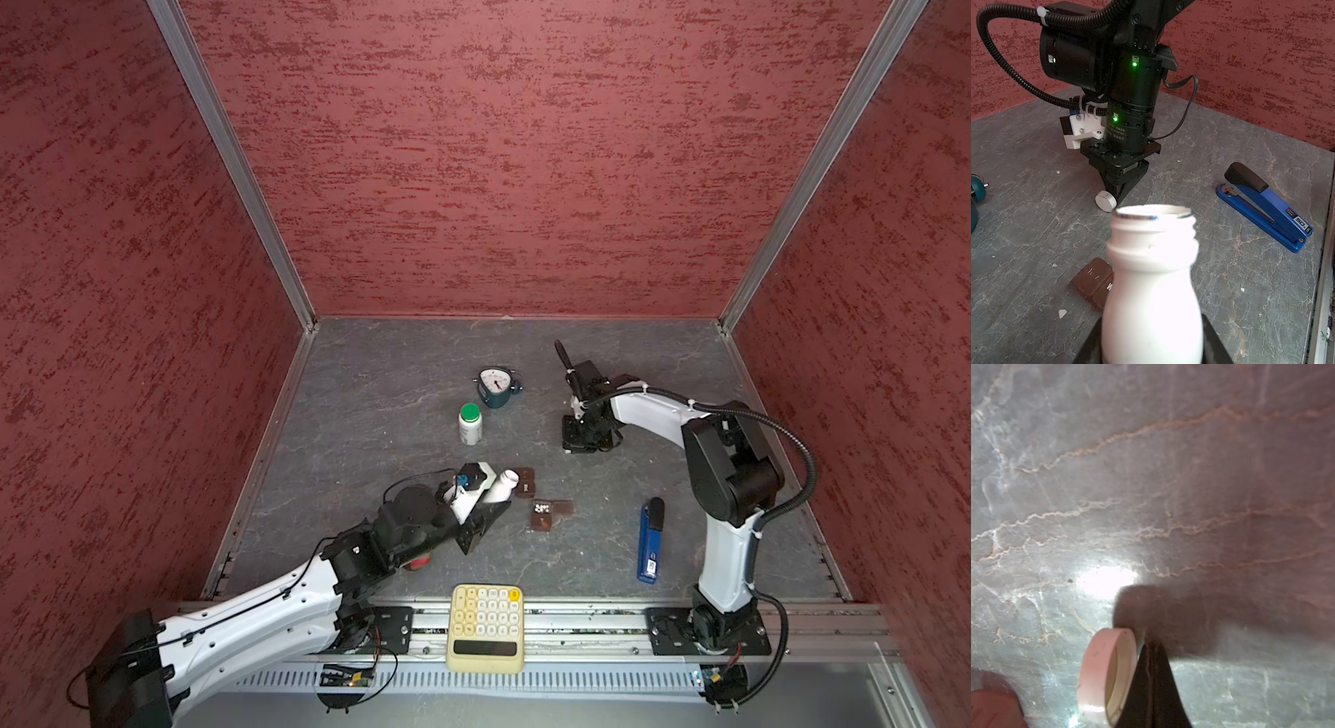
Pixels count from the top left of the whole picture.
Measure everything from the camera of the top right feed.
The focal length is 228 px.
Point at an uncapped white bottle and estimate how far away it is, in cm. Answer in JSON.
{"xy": [1151, 265], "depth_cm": 6.2}
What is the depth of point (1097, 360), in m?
0.075
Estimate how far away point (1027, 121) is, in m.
0.529
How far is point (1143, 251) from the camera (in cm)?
6.3
